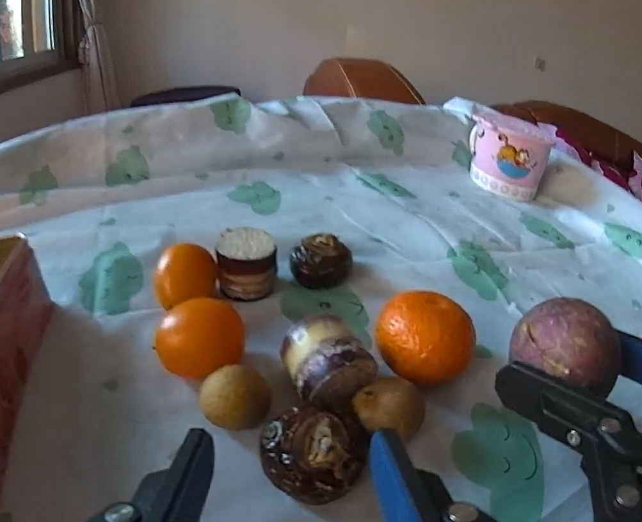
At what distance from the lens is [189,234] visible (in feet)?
0.835

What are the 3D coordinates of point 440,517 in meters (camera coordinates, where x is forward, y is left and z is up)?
(0.068, -0.027, -0.053)

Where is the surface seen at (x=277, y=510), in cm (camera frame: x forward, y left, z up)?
(11.3, 1.4, -8.4)

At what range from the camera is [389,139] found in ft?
1.427

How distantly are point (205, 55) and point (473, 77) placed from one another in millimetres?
1710

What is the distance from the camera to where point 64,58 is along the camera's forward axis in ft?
5.296

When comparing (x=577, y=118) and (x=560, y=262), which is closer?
(x=560, y=262)

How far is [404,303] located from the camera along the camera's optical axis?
168mm

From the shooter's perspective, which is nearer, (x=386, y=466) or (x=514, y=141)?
(x=386, y=466)

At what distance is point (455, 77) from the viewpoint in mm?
2324

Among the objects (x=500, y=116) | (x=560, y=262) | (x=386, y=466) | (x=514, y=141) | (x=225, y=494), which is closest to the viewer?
(x=386, y=466)

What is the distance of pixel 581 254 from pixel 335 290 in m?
0.267

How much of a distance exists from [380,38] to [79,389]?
2.566 meters

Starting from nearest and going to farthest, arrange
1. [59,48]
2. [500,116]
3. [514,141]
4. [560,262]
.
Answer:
[560,262], [514,141], [500,116], [59,48]

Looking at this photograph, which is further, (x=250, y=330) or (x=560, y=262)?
(x=560, y=262)

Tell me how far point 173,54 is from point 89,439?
2.519m

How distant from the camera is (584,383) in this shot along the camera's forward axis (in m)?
0.107

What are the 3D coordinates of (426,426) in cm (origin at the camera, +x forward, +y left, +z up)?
(14.9, -4.6, -6.7)

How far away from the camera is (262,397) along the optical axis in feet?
0.451

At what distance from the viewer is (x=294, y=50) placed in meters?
2.180

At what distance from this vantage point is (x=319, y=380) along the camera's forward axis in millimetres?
137

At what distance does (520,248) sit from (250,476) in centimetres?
28.0

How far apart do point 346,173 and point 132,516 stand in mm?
360
